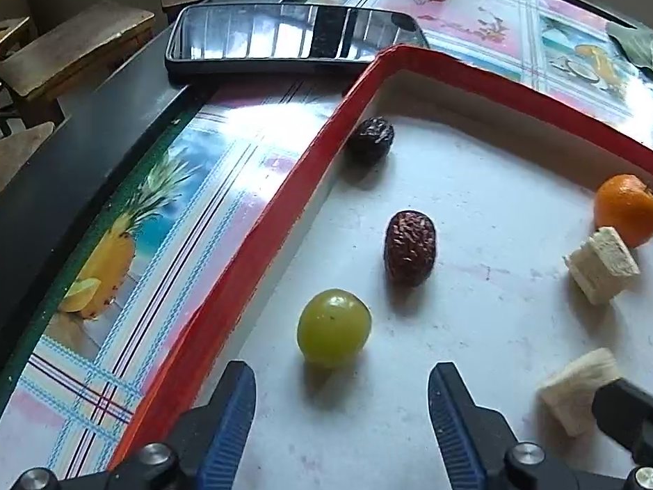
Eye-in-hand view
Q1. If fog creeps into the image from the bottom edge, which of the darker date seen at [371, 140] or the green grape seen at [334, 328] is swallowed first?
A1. The green grape

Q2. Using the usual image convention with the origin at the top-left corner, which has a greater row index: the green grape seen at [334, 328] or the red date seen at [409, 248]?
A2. The green grape

